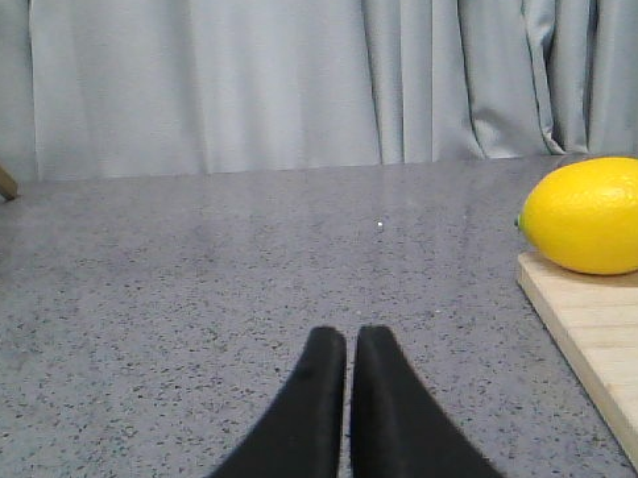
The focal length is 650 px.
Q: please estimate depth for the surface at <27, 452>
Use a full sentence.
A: From the viewpoint of this photo, the surface at <27, 452> is 29.3 centimeters away.
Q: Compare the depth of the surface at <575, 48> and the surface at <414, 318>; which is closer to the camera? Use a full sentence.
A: Comparing how far the surface at <575, 48> and the surface at <414, 318> are from the camera, the nearer is the surface at <414, 318>.
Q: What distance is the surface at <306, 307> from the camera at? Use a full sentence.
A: The surface at <306, 307> lies at roughly 40.5 centimeters from the camera.
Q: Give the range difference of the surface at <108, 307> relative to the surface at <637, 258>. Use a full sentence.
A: Seen from the camera, the surface at <108, 307> lies further off than the surface at <637, 258> by about 7.5 centimeters.
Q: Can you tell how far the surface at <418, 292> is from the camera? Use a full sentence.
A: Relative to the camera, the surface at <418, 292> sits at a depth of 41.2 centimeters.
